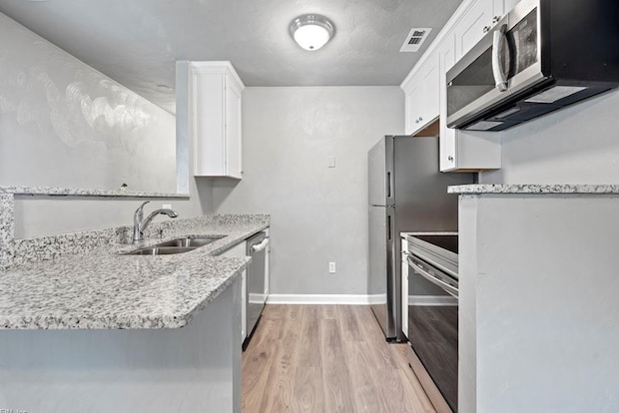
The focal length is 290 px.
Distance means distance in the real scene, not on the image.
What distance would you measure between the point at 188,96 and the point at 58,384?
237cm

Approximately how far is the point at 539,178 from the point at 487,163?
34cm

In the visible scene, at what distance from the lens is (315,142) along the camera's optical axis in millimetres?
3107

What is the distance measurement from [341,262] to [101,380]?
2.51 meters

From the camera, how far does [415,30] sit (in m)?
2.06

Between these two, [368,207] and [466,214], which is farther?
[368,207]

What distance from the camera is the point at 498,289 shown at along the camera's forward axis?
1.03m

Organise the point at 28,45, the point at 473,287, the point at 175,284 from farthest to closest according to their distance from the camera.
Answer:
the point at 28,45
the point at 473,287
the point at 175,284

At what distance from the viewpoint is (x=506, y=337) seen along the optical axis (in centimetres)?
104

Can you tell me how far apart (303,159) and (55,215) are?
218cm

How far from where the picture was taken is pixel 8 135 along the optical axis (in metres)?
1.99

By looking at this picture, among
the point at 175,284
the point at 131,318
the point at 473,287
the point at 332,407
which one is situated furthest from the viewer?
the point at 332,407

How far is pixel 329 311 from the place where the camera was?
2.87 metres

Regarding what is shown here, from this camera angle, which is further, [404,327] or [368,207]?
[368,207]

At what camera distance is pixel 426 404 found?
156 centimetres

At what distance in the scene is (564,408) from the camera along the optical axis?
1024 mm

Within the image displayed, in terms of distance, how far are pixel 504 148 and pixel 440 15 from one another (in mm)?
977

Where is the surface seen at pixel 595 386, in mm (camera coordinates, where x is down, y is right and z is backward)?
(641, 1018, -1017)

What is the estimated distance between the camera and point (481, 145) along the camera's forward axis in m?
1.88

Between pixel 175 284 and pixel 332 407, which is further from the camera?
pixel 332 407

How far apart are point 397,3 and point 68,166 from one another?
287 cm

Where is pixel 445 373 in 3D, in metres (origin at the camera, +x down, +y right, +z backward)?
(0.79, 0.65, -1.37)

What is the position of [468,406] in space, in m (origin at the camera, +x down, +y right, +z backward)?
(0.77, 0.61, -1.10)
